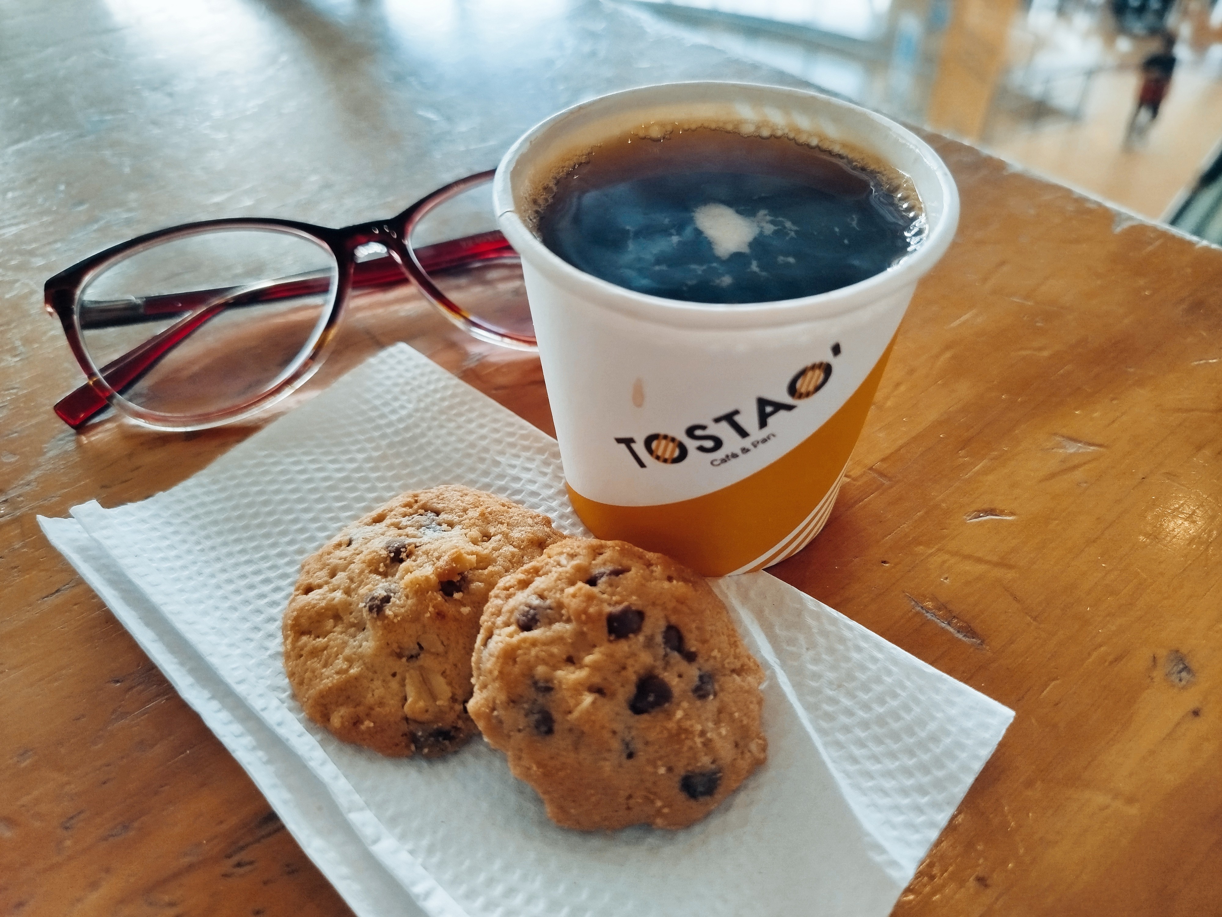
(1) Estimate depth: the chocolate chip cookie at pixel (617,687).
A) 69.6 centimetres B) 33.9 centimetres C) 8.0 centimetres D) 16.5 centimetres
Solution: D
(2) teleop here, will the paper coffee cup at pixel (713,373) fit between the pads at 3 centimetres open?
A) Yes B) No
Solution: B
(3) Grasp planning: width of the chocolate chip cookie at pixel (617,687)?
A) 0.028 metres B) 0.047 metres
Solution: B
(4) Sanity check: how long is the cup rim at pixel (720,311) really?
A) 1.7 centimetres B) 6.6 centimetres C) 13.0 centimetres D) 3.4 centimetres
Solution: B
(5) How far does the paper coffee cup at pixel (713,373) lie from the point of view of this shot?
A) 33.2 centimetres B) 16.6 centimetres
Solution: B
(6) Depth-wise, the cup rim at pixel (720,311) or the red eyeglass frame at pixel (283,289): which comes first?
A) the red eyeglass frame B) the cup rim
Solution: B
